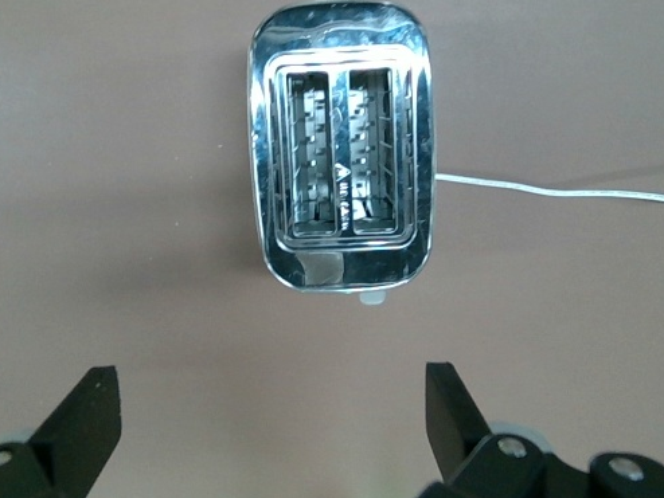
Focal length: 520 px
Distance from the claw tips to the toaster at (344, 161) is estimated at 289 millimetres.
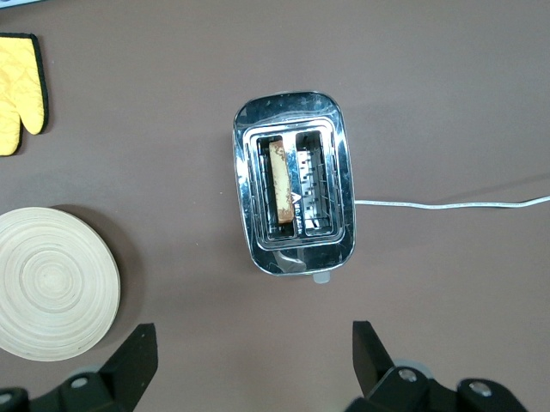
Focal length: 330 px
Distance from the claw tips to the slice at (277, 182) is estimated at 301 millimetres.
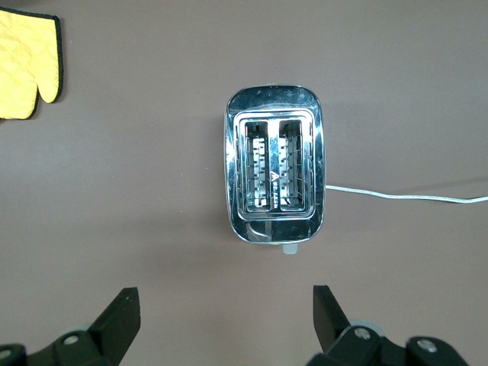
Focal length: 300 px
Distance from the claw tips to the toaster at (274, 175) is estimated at 306 millimetres.
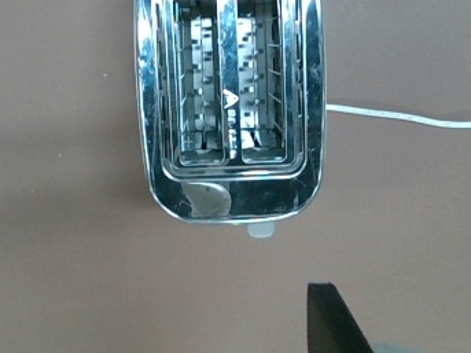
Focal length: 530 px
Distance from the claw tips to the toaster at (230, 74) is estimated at 288 millimetres.
